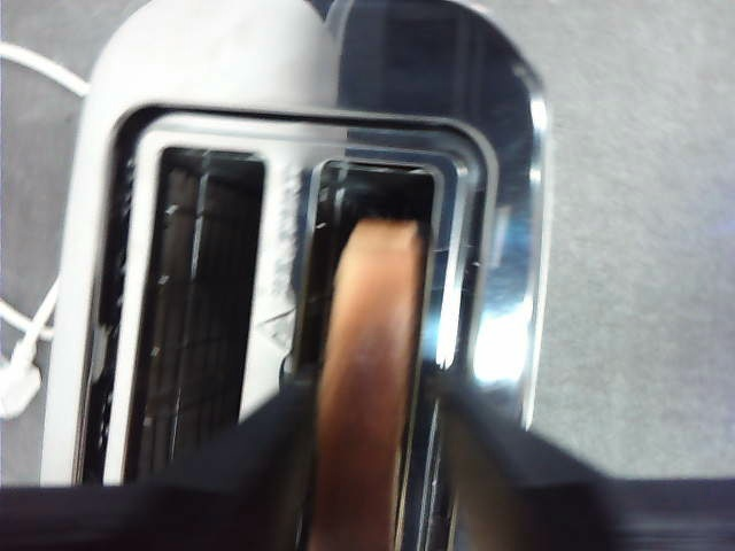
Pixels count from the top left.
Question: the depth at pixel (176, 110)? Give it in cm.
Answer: ~16.8 centimetres

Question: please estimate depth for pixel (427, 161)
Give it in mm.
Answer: ~155 millimetres

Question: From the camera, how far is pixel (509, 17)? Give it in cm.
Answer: ~32.2 centimetres

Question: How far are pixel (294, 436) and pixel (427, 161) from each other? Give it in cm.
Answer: ~9.0 centimetres

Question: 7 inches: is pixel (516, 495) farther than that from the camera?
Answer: no

